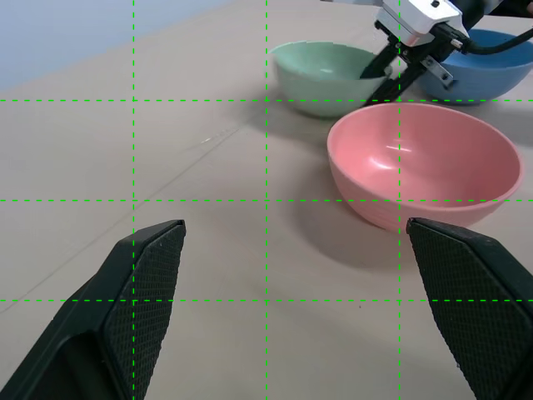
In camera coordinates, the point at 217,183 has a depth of 30.1 cm.
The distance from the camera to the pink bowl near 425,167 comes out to 28.9 cm.
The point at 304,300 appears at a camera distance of 21.1 cm.
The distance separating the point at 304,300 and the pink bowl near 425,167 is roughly 16.8 cm.
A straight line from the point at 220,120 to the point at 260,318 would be 24.6 cm long.
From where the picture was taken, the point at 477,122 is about 26.3 cm away.
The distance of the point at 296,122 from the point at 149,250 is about 31.5 cm.
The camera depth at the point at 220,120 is 37.8 cm.
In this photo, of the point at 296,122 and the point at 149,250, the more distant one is the point at 296,122.
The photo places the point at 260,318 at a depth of 20.4 cm.
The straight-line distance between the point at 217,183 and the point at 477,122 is 22.5 cm.
